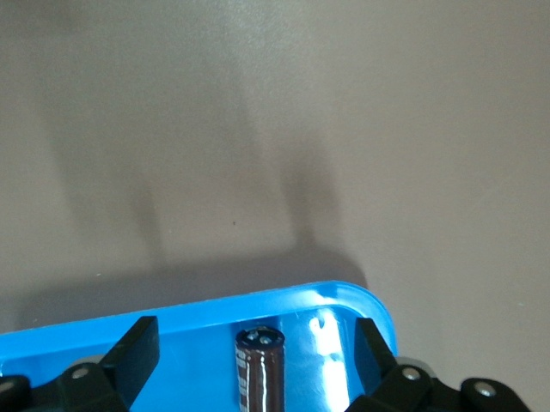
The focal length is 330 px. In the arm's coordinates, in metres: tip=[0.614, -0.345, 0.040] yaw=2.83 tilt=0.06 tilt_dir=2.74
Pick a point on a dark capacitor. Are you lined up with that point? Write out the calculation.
Dark capacitor: at (259, 369)
Going straight down, the gripper lands at: (257, 322)
Error right in the image ≈ 0.000 m
Error up in the image ≈ -0.028 m
Image right, in the arm's axes = (cos(yaw), sin(yaw)) = (cos(2.83), sin(2.83)) = (-0.952, 0.307)
Image up, in the arm's axes = (-sin(yaw), cos(yaw)) = (-0.307, -0.952)
Move = error right × image right + error up × image up = 0.000 × (-0.952, 0.307) + (-0.028) × (-0.307, -0.952) = (0.009, 0.027) m
New position = tip + move = (0.614, -0.345) + (0.009, 0.027) = (0.623, -0.318) m
Length of the move = √(0.009² + 0.027²) = 0.028 m
Lined up (within 0.02 m)? 0.028 ≥ 0.02, so no
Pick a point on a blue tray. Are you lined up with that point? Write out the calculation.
Blue tray: at (172, 314)
Going straight down, the gripper lands at: (257, 322)
Error right in the image ≈ -0.046 m
Error up in the image ≈ 0.006 m
Image right, in the arm's axes = (cos(yaw), sin(yaw)) = (cos(2.83), sin(2.83)) = (-0.952, 0.307)
Image up, in the arm's axes = (-sin(yaw), cos(yaw)) = (-0.307, -0.952)
Move = error right × image right + error up × image up = -0.046 × (-0.952, 0.307) + 0.006 × (-0.307, -0.952) = (0.042, -0.020) m
New position = tip + move = (0.614, -0.345) + (0.042, -0.020) = (0.656, -0.365) m
Length of the move = √(0.042² + (-0.020)²) = 0.047 m
Lined up (within 0.02 m)? 0.047 ≥ 0.02, so no
